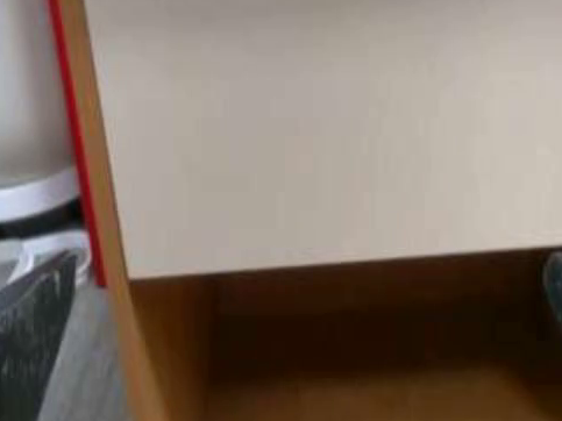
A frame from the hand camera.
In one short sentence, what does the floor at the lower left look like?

The floor at the lower left appears grey.

Report the depth value at point [275, 151].

29.6 cm

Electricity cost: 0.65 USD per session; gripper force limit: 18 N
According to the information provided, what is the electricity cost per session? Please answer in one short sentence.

The electricity cost is 0.65 USD per session.

Can you tell how far point [474, 316] is from the camera?

64.9 cm

Where along the depth axis is the nightstand at [445, 72], counting from the camera?

28.3 cm

what is distance of point [249, 83] to the camera

28.4 cm

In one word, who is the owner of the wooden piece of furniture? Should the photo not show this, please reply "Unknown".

Unknown

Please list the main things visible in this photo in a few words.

Wooden cabinet, pale panel, red strip, white objects, dark gripper fingers.

